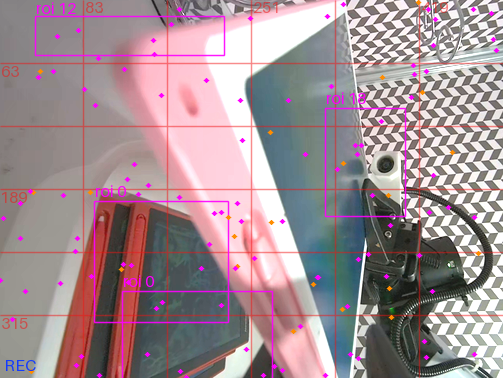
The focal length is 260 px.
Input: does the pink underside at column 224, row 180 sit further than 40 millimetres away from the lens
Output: Yes
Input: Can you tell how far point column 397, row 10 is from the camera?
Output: About 485 millimetres
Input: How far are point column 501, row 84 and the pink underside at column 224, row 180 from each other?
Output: About 878 millimetres
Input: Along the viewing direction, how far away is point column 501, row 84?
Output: About 568 millimetres
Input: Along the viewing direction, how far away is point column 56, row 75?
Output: About 235 millimetres
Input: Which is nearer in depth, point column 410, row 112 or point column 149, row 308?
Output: Point column 149, row 308
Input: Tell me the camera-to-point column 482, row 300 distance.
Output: About 534 millimetres
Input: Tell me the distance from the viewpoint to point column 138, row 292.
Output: About 222 millimetres
